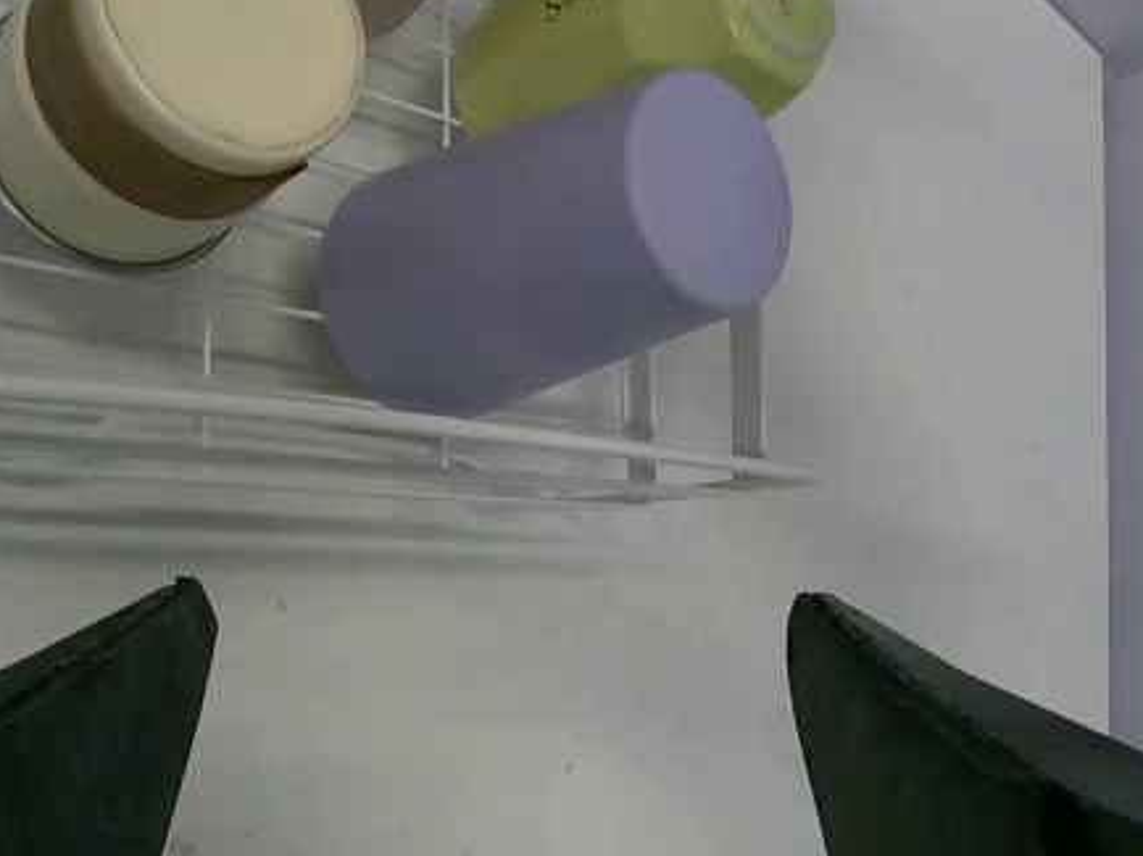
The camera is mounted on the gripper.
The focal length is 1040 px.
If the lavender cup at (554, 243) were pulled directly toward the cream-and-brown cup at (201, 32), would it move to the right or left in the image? left
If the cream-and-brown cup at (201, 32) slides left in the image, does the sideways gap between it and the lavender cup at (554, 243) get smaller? no
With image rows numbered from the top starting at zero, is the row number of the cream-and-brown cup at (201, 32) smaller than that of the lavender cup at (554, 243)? yes
